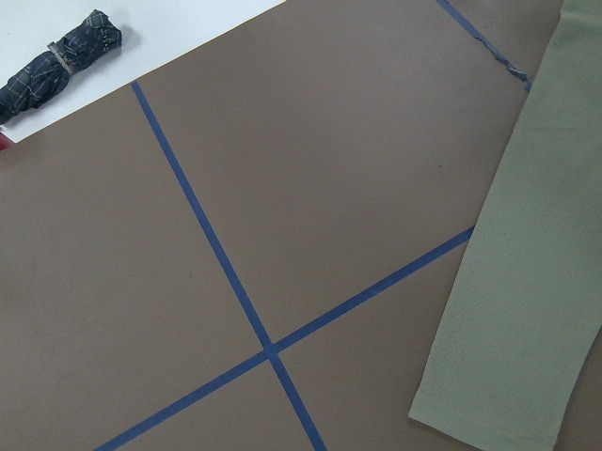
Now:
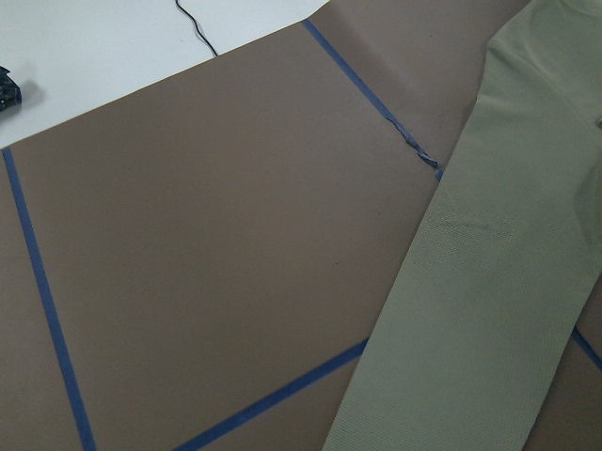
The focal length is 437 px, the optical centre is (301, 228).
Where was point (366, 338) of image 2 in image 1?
[471, 227]
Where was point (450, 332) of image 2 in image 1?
[545, 218]
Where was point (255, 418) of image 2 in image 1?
[384, 290]
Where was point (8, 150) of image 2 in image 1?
[136, 84]
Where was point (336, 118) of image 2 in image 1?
[428, 40]
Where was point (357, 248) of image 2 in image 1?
[458, 153]
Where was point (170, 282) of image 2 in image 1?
[297, 187]
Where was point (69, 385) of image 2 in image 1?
[226, 270]
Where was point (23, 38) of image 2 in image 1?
out of view
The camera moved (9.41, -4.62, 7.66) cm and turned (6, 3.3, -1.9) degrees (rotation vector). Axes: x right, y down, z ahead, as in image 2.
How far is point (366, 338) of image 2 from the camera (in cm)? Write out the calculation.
Match in image 1: (471, 227)
Lens distortion: small
With the camera's turn undone = (471, 227) rotated by (-6, -3.3, 1.9) degrees = (443, 278)
Disparity in x = 443 - 366 = 77 px
Pixels from centre = 443 - 301 = 142 px
Depth = (focal length * move right - pixels from centre * move ahead) / disparity = (437 * 9.41 - 142 * 7.66) / 77 = (4112.17 - 1087.72) / 77 = 3024.45 / 77 = 39.3 cm
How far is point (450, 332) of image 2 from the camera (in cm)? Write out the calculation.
Match in image 1: (545, 218)
Lens distortion: small
With the camera's turn undone = (545, 218) rotated by (-6, -3.3, 1.9) degrees = (513, 271)
Disparity in x = 513 - 450 = 63 px
Pixels from centre = 513 - 301 = 212 px
Depth = (focal length * move right - pixels from centre * move ahead) / disparity = (437 * 9.41 - 212 * 7.66) / 63 = (4112.17 - 1623.92) / 63 = 2488.25 / 63 = 39.5 cm
